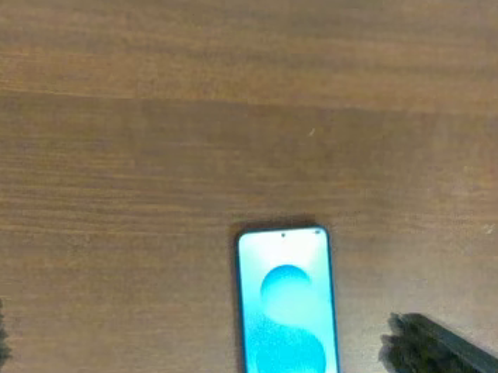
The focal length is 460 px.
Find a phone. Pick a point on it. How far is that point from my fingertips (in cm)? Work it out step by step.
Where the fingertips would meet: pixel (199, 334), depth ≈ 9.5 cm
Phone: pixel (291, 362), depth ≈ 34.9 cm
Ahead = object depth − fingertip depth = 34.9 − 9.5 = 25.4 cm
Right of the fingertips ≈ 6.9 cm
Down from the fingertips ≈ 11.1 cm
Total distance = √(ahead² + right² + down²) = √(25.4² + 6.9² + 11.1²) = 28.6 cm
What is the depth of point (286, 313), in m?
0.35
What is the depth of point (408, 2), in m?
0.41
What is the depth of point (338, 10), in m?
0.39
